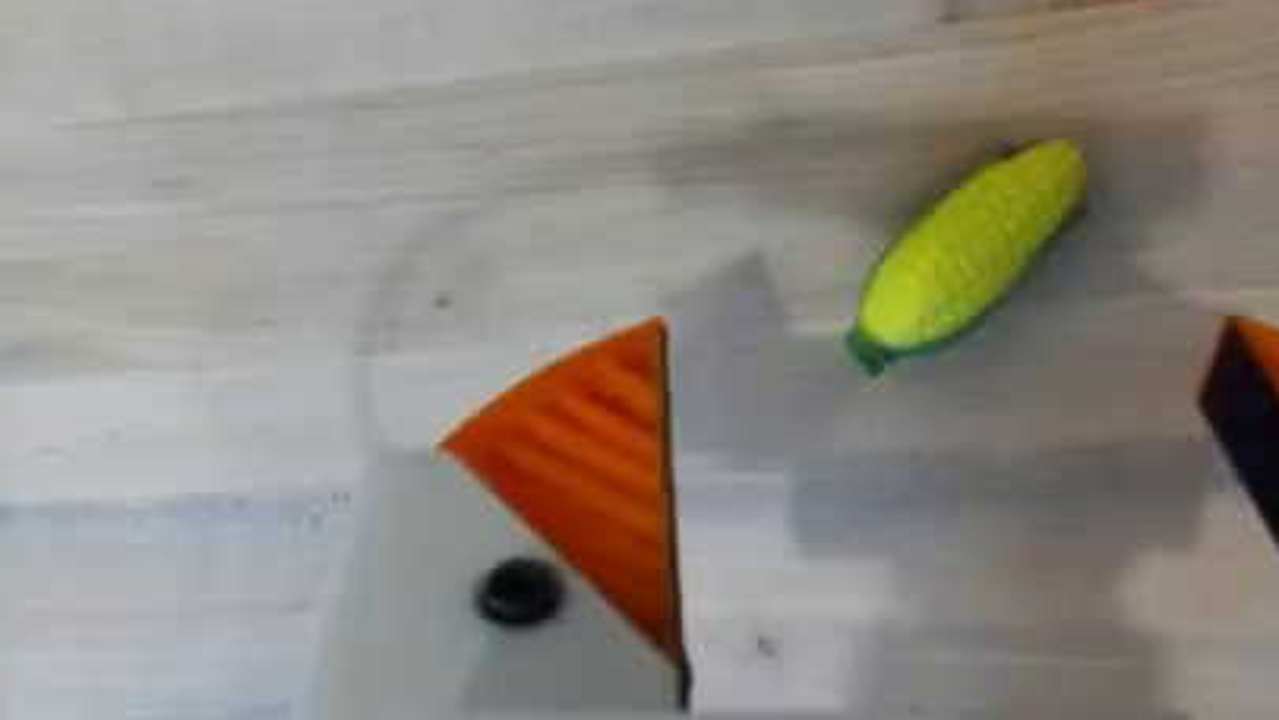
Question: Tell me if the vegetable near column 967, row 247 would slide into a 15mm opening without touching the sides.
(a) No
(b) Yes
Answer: a

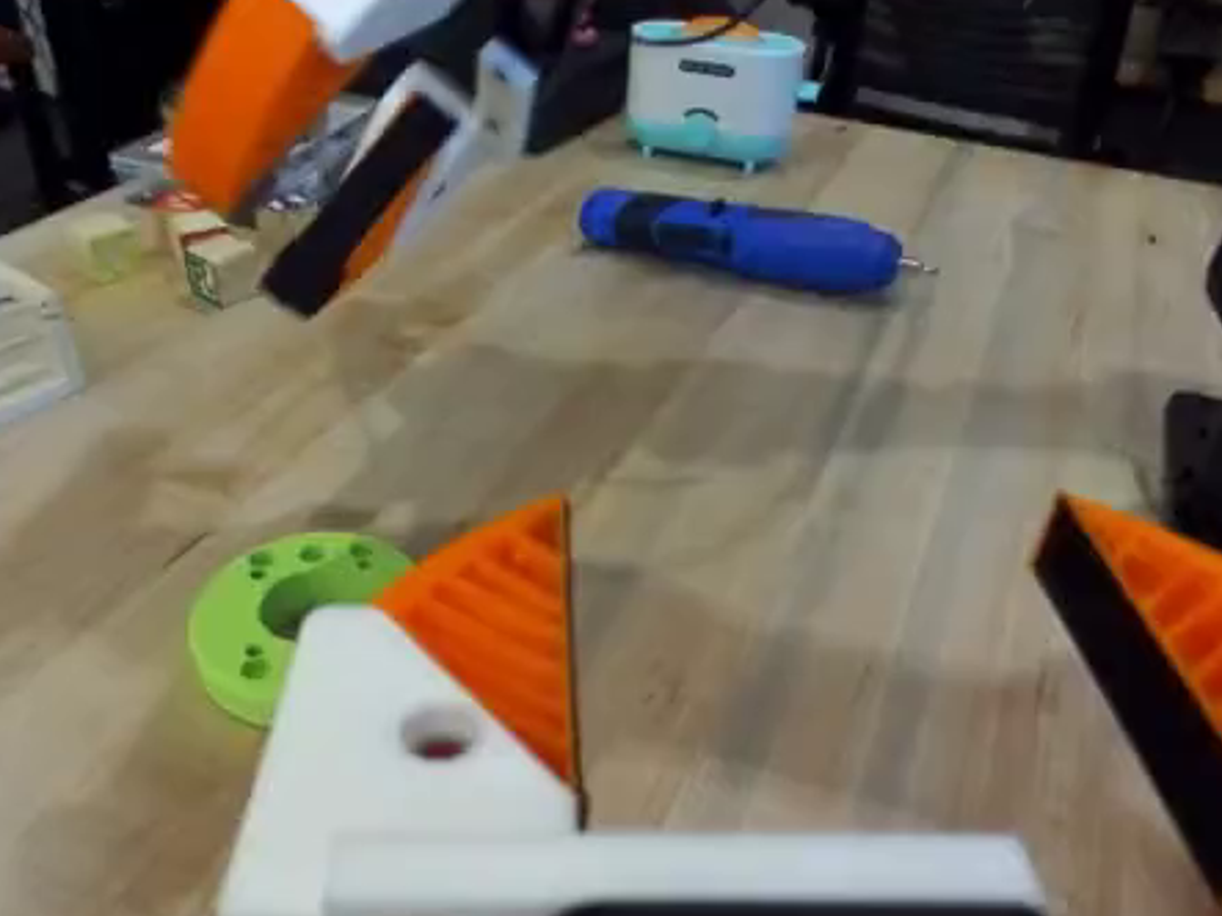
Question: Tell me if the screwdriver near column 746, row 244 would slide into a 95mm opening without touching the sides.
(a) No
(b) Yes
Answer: b

